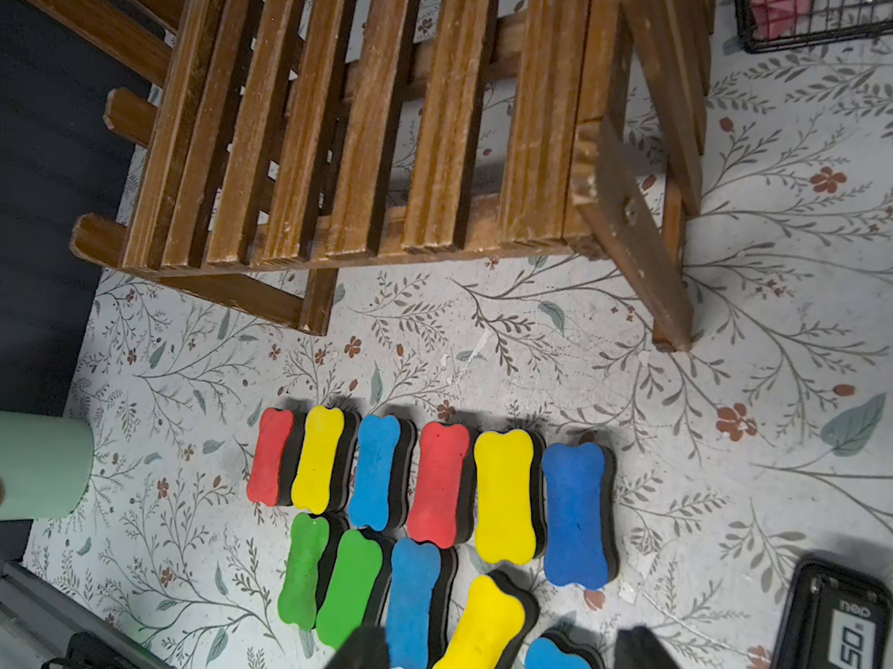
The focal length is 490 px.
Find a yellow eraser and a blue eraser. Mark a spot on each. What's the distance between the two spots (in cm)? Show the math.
Yellow eraser: pixel (505, 454), depth: about 29.5 cm
Blue eraser: pixel (578, 469), depth: about 27.0 cm
Gap across the image: about 4.0 cm
Depth gap = 29.5 - 27.0 = 2.5 cm
Straight-line distance = sqrt(gap across the image^2 + depth gap^2) = sqrt(4.0^2 + 2.5^2) = 4.7 cm
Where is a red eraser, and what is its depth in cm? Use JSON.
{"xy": [275, 423], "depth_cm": 39.4}
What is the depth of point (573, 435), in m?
0.298
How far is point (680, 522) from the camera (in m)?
0.260
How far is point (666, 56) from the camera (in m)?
0.192
